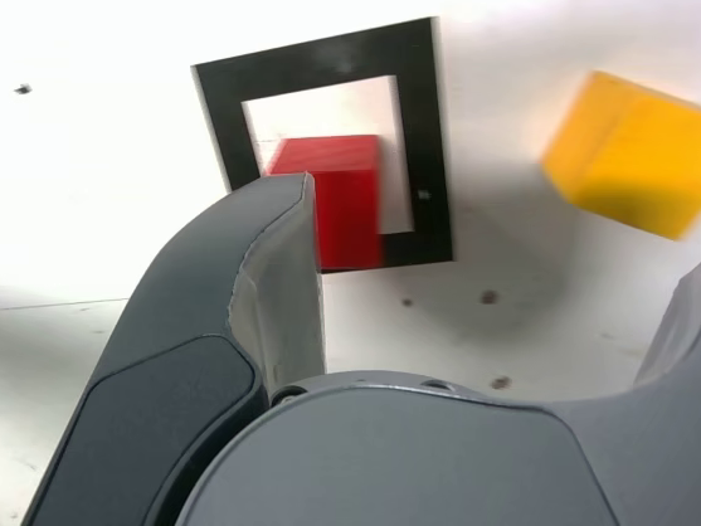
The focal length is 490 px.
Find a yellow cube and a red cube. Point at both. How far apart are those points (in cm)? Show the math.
Yellow cube: at (628, 157), depth ≈ 15.5 cm
Red cube: at (340, 161), depth ≈ 18.0 cm
Gap in the image plane ≈ 9.0 cm
Depth gap = 18.0 - 15.5 = 2.5 cm
Total distance = √(gap in the image plane² + depth gap²) = √(9.0² + 2.5²) = 9.3 cm
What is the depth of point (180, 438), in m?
0.062
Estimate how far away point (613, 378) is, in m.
0.245
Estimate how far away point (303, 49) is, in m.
0.193
